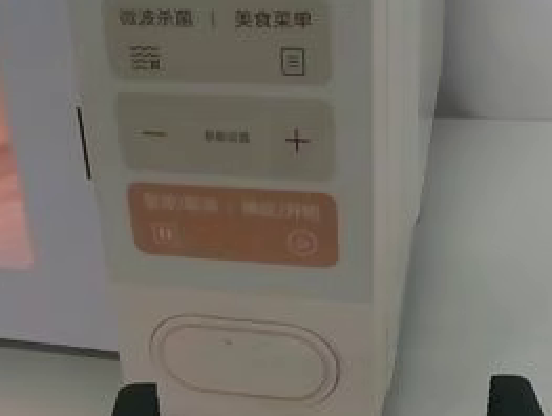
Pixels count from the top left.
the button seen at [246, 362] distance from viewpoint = 253 mm.
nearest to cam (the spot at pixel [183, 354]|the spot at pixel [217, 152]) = The spot at pixel [217, 152].
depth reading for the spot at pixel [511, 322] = 332 mm.
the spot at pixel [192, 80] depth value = 211 mm.
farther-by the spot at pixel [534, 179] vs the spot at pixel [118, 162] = 206 mm.
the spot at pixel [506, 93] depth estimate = 508 mm.
